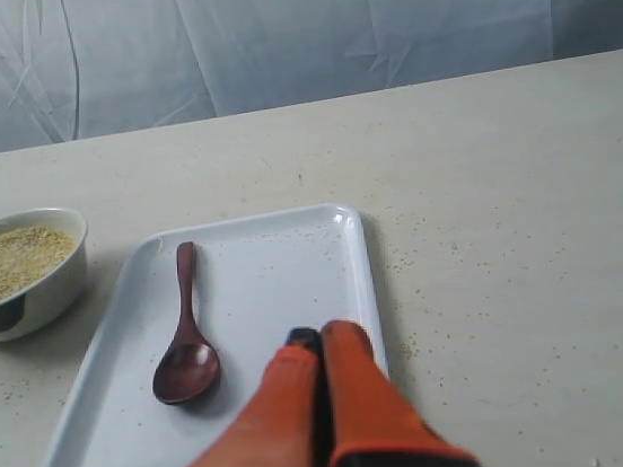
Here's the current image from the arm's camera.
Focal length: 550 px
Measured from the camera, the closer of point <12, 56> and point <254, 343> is point <254, 343>.
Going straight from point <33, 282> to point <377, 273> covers 25 cm.
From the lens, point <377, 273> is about 40 cm away.
